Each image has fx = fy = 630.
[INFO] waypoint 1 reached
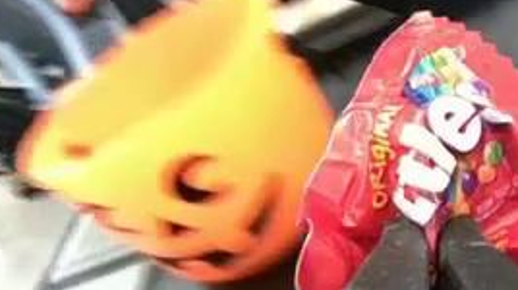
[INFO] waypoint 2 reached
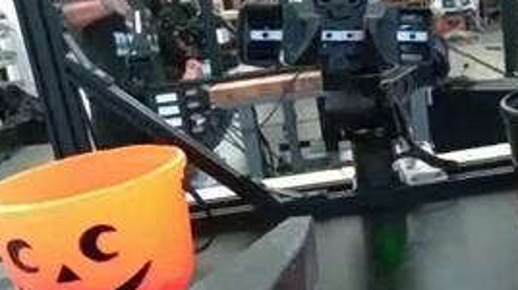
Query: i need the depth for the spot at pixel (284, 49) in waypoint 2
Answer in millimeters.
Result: ~617 millimeters
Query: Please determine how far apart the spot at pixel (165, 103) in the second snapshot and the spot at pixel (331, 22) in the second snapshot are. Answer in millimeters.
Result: ~1631 millimeters
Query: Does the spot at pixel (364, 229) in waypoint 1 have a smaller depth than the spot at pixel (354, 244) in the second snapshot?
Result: Yes
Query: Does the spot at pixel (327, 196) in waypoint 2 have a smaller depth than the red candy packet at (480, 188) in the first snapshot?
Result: No
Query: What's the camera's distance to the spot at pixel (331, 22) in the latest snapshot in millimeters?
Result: ~590 millimeters
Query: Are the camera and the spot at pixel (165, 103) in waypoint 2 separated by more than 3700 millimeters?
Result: No
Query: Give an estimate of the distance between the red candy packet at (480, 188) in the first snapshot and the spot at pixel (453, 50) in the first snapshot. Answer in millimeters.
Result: ~29 millimeters
